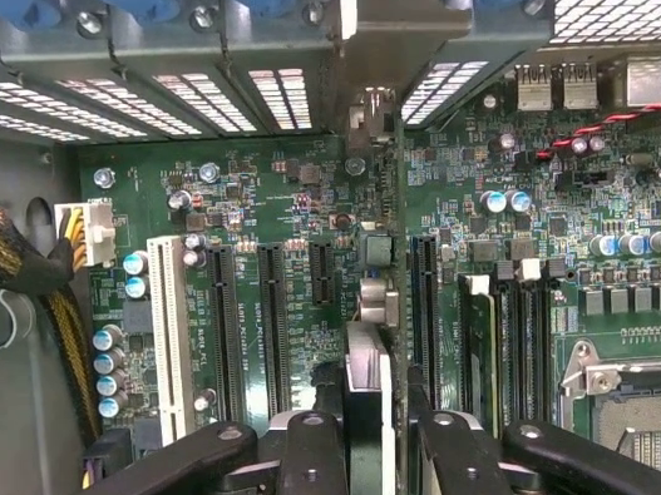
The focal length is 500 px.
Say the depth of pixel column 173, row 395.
about 0.19 metres

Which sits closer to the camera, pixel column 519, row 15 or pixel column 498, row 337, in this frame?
pixel column 519, row 15

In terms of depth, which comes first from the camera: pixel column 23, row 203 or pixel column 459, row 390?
pixel column 23, row 203

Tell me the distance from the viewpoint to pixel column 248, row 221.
about 0.20 metres

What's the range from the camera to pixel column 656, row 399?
about 0.21 metres

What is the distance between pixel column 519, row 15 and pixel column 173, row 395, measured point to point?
about 0.17 metres

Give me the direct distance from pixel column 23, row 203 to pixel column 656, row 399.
about 0.26 metres

